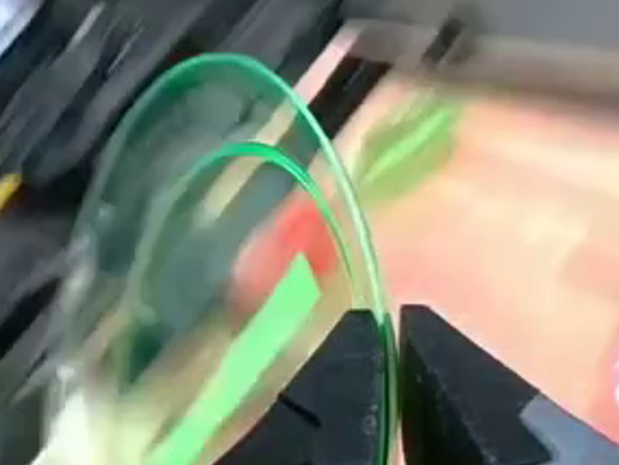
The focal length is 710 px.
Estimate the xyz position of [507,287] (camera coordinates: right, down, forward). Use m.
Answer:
(0.156, 0.043, 0.554)

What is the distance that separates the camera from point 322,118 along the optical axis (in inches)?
34.99

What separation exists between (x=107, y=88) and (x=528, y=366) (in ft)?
2.800

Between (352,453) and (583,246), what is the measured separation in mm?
506

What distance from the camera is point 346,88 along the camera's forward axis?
0.887 meters

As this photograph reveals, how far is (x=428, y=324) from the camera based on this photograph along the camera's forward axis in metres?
0.097

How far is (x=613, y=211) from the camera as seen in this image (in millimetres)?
524

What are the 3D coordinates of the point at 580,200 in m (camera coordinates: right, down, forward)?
(0.215, -0.025, 0.553)

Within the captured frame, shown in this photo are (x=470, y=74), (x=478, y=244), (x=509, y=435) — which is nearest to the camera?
(x=509, y=435)

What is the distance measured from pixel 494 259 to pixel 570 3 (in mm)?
1895

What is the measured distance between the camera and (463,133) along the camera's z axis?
0.695 m

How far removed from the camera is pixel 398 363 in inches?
3.59

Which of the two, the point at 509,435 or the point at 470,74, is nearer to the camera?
the point at 509,435

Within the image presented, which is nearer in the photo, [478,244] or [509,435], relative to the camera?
[509,435]

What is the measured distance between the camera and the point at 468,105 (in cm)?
71.9

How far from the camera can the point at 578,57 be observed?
2.056ft

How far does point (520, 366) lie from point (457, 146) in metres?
0.259

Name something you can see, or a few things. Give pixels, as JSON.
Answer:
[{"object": "green plate", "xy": [233, 261]}]
